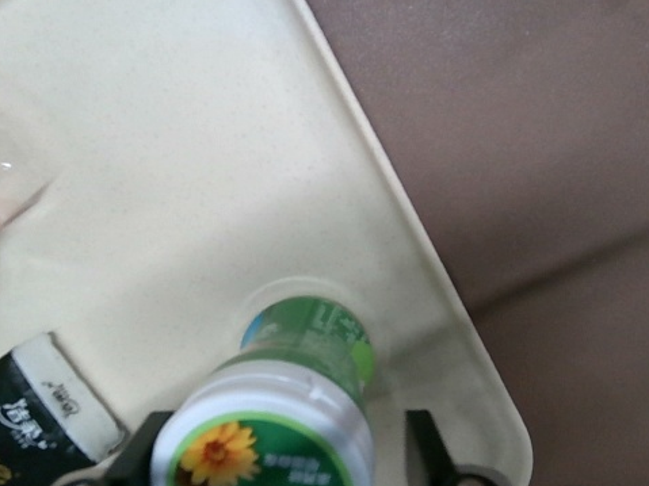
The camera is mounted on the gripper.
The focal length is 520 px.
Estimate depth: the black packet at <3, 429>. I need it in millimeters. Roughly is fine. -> 192
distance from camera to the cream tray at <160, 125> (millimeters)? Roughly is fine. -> 193
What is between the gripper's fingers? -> A green bottle with a flower on its lid is between the fingers, though it isn't clear whether they are touching it.
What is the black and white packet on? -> The black and white packet is on the cream tray.
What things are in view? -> A green bottle with a white-rimmed lid, a black and white packet, a cream tray, a brown surface, dark gripper fingers and part of a clear item at the left edge.
